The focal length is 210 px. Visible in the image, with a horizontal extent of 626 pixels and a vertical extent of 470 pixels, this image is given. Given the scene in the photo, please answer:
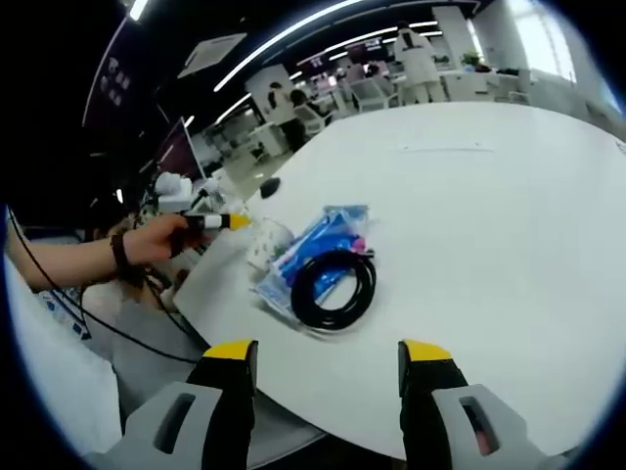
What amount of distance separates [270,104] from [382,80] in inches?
69.10

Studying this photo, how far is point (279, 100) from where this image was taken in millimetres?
2605

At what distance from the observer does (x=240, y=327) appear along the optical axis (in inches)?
11.91

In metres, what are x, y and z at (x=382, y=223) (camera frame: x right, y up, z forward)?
(0.100, 0.034, 0.329)

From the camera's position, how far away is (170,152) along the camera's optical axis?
22.00 inches

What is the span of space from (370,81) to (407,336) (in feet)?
9.388

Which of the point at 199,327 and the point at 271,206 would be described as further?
the point at 271,206

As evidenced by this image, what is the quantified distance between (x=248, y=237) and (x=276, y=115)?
3.120 metres

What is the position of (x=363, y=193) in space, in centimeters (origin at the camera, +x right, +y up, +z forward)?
(8.6, 10.5, 41.3)

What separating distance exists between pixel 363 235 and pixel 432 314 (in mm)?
171

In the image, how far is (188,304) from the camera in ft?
1.382

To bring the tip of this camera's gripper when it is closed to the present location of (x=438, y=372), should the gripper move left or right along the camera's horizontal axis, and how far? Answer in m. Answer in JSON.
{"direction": "right", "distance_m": 0.037}

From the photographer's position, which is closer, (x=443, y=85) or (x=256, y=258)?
(x=256, y=258)

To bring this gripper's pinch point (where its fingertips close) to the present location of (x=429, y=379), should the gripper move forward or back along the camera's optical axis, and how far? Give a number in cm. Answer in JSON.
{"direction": "back", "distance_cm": 6.7}

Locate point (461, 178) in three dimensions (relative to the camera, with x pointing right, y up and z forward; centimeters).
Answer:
(26.6, 12.6, 31.7)

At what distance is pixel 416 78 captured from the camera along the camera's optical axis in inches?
70.14

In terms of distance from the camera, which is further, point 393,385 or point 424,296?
point 424,296

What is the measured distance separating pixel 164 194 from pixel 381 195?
406mm

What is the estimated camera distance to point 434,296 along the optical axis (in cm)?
20.9

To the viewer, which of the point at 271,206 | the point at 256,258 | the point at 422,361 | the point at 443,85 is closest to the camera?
the point at 422,361

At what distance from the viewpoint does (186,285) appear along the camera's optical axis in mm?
494

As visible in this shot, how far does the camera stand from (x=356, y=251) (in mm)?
285

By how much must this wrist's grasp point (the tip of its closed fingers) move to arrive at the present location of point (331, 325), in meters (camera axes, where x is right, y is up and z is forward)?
(0.000, -0.039, 0.101)

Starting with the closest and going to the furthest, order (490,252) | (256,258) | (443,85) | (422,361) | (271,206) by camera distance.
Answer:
(422,361) → (490,252) → (256,258) → (271,206) → (443,85)

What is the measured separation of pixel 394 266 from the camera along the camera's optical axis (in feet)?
0.862

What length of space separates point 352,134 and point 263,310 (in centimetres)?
73.2

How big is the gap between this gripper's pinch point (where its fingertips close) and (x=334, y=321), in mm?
112
